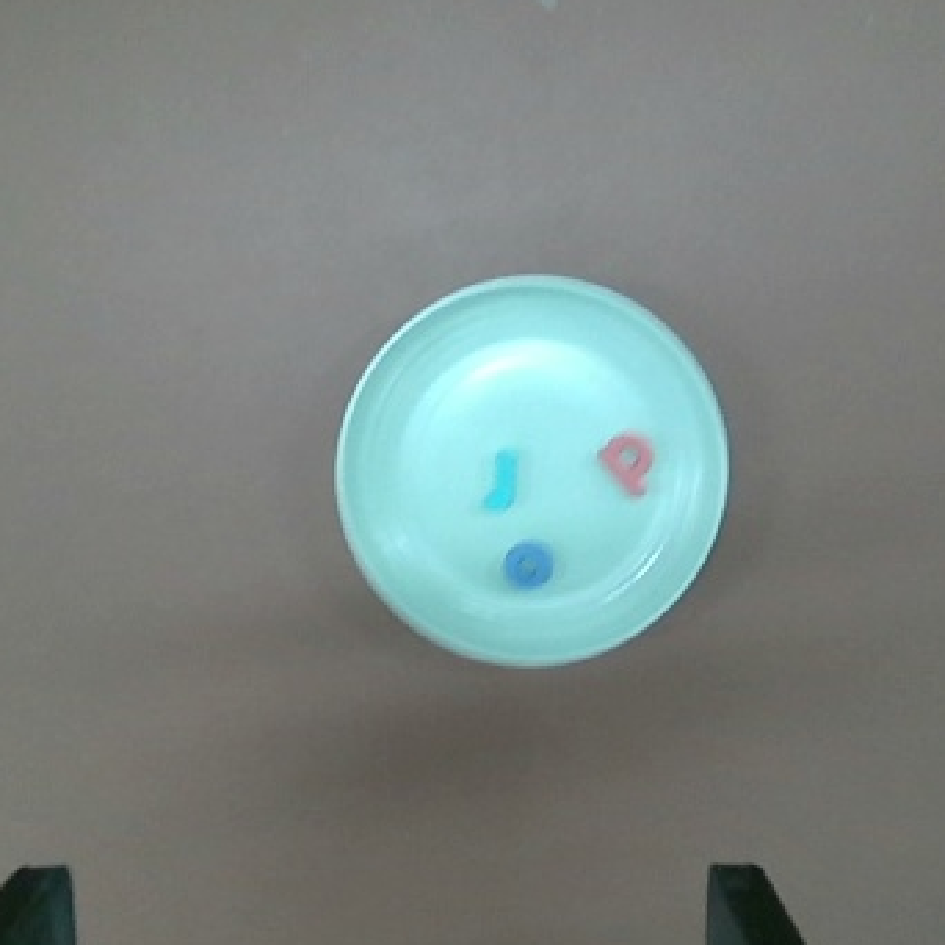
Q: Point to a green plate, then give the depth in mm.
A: (454, 379), 556 mm
